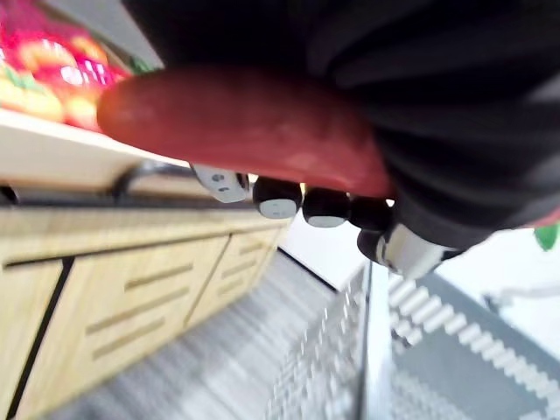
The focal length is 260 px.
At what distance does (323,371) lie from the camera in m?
0.237

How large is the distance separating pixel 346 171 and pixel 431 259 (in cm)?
4.5

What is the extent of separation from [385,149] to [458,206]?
0.021 metres

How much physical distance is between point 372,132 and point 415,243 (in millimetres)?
40

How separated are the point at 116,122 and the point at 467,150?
75 millimetres

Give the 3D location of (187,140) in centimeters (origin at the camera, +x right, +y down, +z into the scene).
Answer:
(-2.3, -1.8, 6.0)

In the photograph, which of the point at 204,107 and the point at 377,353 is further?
the point at 377,353

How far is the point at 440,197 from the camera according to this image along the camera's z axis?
6.1cm

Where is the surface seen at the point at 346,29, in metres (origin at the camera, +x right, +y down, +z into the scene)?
(0.011, -0.034, 0.048)

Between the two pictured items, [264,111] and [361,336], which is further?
[361,336]

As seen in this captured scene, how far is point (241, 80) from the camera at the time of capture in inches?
2.30

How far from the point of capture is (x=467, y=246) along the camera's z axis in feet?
0.236

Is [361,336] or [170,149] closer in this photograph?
[170,149]

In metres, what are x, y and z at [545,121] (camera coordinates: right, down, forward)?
(0.040, -0.015, 0.040)

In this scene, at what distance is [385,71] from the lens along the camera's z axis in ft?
0.166

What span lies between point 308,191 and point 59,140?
0.250 meters

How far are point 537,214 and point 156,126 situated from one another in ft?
0.268

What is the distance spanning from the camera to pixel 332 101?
0.199ft

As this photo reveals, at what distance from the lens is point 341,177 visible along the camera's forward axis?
0.221 ft

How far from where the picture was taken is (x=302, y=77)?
0.061 m

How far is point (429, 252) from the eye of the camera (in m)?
0.083
